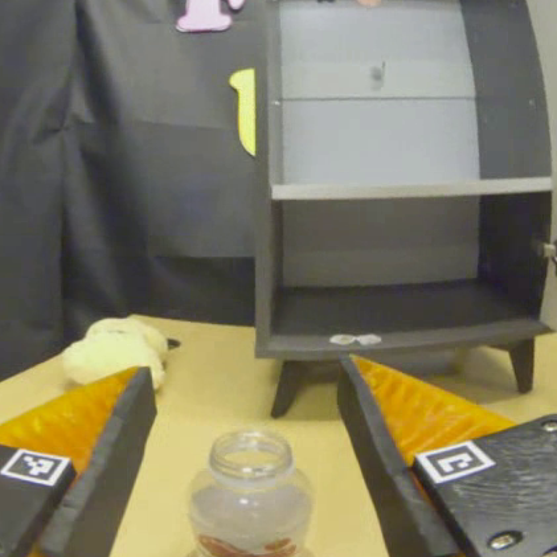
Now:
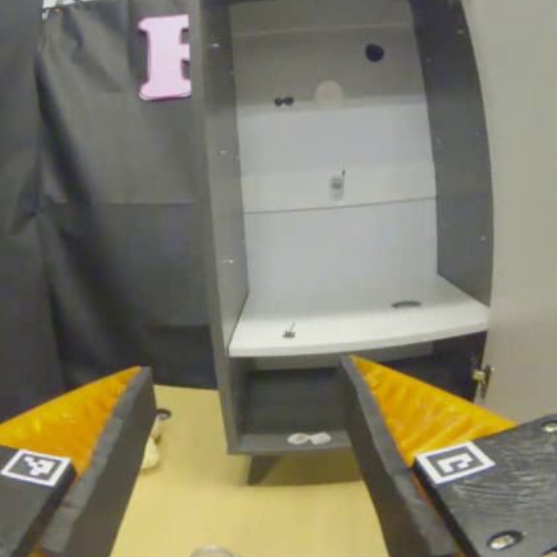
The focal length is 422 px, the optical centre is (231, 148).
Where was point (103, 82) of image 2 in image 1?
[142, 14]
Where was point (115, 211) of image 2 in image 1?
[144, 128]
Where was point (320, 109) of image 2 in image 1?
[360, 7]
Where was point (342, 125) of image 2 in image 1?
[382, 24]
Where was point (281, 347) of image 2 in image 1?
[333, 186]
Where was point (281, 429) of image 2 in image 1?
[320, 331]
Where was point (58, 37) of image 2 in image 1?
out of view
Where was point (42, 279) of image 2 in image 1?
[58, 199]
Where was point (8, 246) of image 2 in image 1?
[27, 158]
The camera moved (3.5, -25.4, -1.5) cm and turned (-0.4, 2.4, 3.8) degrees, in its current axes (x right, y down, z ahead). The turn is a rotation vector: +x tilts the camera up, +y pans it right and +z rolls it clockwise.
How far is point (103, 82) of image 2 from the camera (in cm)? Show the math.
Match in image 1: (142, 14)
Lens distortion: too large to triangulate
Depth ≈ 132.5 cm
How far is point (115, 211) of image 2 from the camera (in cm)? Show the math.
Match in image 1: (144, 128)
Lens distortion: too large to triangulate
Depth ≈ 116.5 cm
